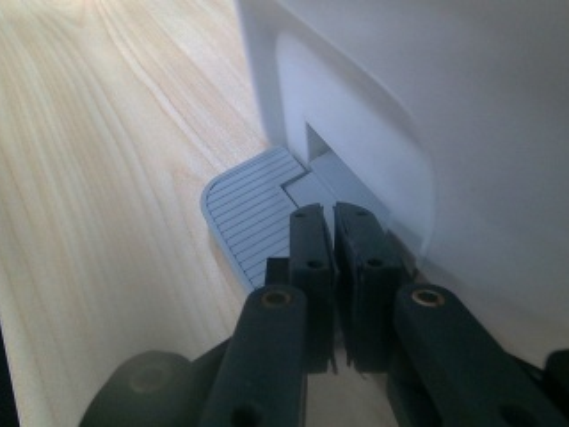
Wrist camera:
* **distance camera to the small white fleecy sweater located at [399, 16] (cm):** small white fleecy sweater not found
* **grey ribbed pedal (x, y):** [251, 209]
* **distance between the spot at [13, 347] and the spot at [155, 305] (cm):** 4.5
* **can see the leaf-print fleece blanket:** false
